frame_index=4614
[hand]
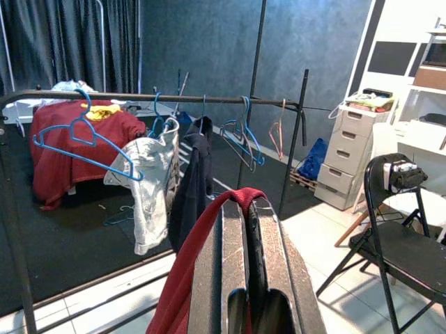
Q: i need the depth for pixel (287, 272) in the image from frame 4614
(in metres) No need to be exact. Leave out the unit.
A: 0.07
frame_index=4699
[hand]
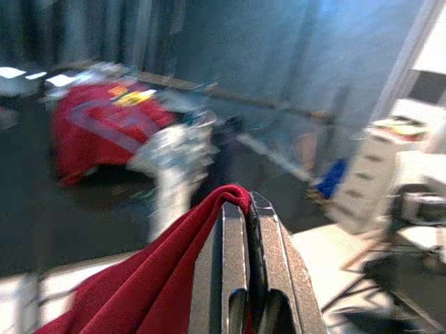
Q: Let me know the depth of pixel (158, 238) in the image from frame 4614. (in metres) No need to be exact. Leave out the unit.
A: 0.74
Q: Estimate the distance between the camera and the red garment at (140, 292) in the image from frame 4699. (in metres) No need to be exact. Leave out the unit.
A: 0.12
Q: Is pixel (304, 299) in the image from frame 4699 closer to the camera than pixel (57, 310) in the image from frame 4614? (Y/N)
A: Y
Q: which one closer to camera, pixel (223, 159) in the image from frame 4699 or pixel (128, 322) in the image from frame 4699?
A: pixel (128, 322) in the image from frame 4699
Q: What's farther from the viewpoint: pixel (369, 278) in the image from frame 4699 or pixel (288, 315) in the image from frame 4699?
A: pixel (369, 278) in the image from frame 4699
